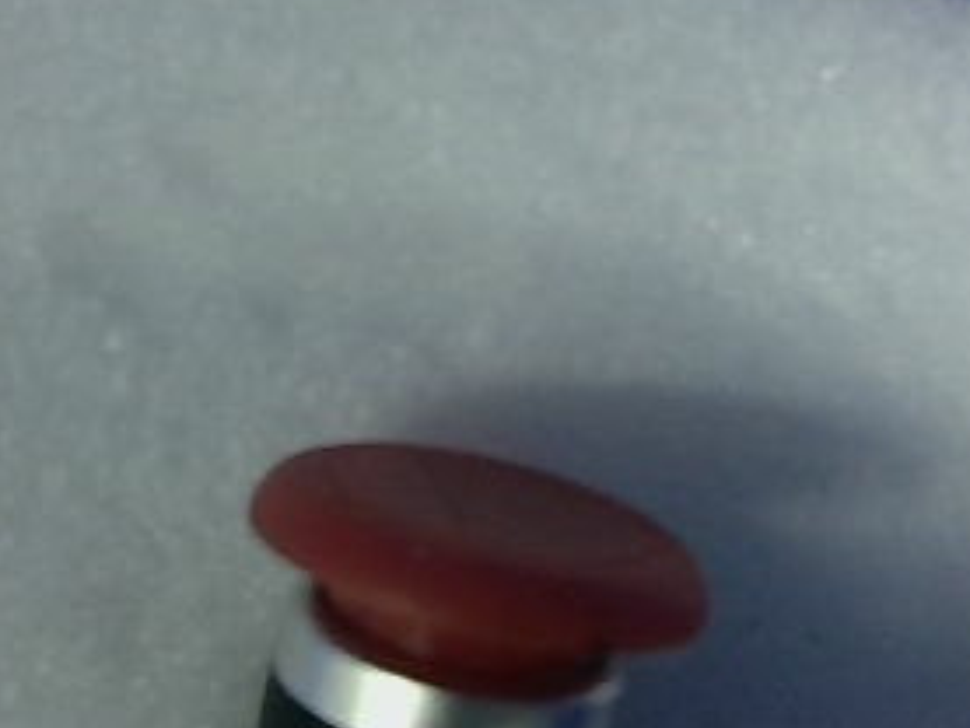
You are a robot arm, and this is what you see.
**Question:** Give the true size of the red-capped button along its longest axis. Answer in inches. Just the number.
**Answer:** 1.5

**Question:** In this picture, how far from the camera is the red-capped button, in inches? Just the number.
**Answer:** 5.2

